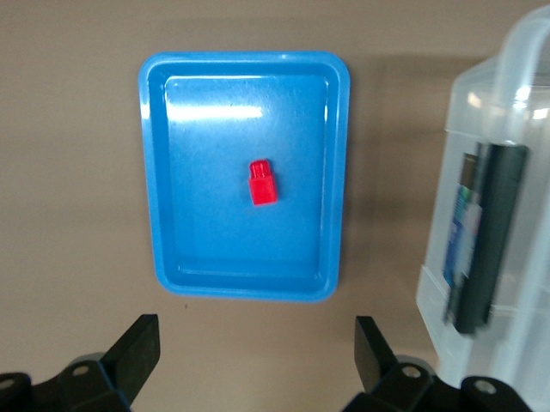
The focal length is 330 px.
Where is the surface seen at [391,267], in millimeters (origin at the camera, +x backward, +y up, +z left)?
(-484, -84, -166)

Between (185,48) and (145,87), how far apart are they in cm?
7.3

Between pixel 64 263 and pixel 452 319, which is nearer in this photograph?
pixel 452 319

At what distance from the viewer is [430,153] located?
17.26 inches

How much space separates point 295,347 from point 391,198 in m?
0.279

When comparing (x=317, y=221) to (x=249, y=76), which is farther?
(x=317, y=221)

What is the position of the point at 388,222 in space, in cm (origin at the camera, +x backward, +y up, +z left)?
(-46.8, -1.8, -15.5)

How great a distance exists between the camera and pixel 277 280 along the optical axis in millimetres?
497

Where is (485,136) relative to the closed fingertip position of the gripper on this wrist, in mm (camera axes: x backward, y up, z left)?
(-116, 125, -187)

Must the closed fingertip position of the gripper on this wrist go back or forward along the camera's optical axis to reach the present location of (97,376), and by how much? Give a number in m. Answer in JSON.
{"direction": "back", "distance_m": 0.060}

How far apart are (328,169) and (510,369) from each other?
0.285 m

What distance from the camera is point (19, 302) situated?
1.807 feet

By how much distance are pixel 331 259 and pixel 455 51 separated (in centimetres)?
30.5

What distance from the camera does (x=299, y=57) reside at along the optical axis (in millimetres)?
392

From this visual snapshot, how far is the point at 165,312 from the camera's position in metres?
0.535

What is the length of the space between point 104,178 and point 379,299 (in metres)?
0.444

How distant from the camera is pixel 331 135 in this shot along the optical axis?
42.8 cm

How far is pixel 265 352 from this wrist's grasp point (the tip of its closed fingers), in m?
0.413

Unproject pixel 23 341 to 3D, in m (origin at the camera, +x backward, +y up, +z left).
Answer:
(-0.572, -0.228, 0.440)

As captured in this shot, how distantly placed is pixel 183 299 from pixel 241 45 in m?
0.380

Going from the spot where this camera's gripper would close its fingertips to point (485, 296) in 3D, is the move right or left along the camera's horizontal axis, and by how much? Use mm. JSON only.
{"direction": "right", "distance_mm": 200}

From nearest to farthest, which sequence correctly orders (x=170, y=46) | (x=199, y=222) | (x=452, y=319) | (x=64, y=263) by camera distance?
(x=452, y=319)
(x=170, y=46)
(x=199, y=222)
(x=64, y=263)

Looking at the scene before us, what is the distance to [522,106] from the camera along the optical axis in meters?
0.261

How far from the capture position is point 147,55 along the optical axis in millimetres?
433

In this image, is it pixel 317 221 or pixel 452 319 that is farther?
pixel 317 221

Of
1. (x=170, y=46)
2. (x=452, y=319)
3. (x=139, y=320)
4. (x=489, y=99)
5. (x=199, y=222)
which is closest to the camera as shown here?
(x=139, y=320)

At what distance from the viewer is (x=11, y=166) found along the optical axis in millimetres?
488
